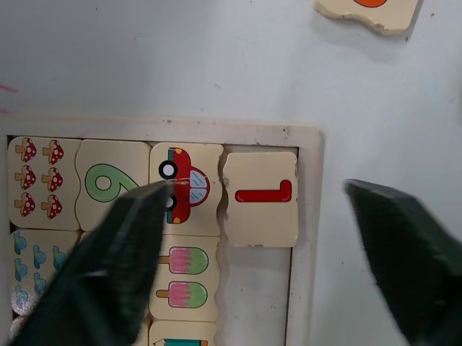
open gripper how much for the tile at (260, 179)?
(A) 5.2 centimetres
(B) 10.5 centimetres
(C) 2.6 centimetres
C
